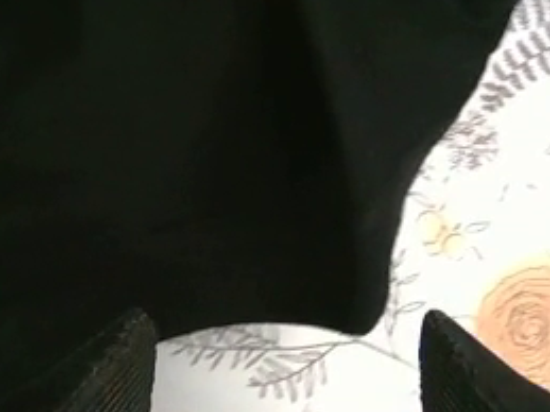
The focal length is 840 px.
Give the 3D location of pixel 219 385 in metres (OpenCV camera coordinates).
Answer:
(-0.015, 0.050, 0.232)

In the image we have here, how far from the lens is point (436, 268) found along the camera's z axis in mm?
244

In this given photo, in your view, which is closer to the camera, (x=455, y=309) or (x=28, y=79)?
(x=28, y=79)

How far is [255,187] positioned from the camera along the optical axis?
8.50 inches

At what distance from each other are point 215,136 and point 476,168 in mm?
82

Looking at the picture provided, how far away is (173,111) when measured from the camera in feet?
0.674

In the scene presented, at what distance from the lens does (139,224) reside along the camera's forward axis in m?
0.207

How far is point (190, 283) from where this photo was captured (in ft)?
0.708

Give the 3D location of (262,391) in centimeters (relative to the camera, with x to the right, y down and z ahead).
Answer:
(-0.3, 5.3, 23.5)

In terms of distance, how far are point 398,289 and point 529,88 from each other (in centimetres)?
7.2

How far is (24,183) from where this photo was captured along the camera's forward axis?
197 millimetres

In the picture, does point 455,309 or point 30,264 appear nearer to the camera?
point 30,264

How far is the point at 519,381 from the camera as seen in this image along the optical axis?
0.109m

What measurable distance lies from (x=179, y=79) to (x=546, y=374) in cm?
14.5

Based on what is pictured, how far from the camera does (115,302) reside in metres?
0.211

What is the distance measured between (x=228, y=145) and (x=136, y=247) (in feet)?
0.112

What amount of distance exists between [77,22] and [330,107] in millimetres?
65

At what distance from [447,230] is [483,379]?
13.9 cm

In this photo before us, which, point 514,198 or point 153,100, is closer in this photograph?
point 153,100

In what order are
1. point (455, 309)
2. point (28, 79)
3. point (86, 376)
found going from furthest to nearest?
1. point (455, 309)
2. point (28, 79)
3. point (86, 376)

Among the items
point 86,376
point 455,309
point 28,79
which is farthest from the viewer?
point 455,309

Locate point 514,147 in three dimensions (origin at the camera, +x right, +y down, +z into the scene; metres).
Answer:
(0.071, -0.017, 0.247)

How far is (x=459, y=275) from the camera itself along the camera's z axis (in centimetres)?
24.6
